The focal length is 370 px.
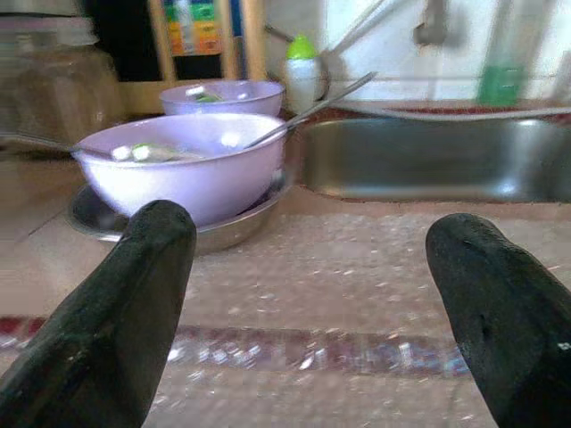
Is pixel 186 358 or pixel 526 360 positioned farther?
pixel 186 358

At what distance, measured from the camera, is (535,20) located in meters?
0.545

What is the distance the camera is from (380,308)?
0.638 ft

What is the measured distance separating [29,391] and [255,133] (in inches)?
10.78

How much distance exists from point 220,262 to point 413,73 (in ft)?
1.838

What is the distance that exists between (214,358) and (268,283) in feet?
0.172

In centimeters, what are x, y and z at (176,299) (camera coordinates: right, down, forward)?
(-2.7, 2.1, 8.5)

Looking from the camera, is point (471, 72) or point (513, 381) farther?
point (471, 72)

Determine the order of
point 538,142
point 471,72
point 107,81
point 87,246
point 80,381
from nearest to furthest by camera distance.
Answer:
point 80,381, point 87,246, point 107,81, point 538,142, point 471,72

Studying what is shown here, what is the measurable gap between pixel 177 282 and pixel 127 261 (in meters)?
0.017

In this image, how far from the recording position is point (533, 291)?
0.063 metres

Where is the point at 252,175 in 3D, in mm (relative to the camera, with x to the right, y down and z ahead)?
(-24, -26, 242)

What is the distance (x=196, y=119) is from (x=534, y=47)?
60.5cm

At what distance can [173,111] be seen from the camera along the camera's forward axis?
388 mm

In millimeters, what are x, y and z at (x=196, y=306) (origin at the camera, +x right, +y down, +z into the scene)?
(-52, 53, 203)

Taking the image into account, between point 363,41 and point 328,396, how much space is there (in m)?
0.600

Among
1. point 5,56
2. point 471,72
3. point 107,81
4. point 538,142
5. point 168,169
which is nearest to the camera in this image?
point 168,169

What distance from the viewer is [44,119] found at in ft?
1.323

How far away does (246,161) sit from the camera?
0.763 feet

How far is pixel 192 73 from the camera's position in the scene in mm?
501

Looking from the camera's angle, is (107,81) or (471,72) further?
(471,72)

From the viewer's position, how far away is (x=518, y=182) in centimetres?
59.3

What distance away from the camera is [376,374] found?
17.4 centimetres
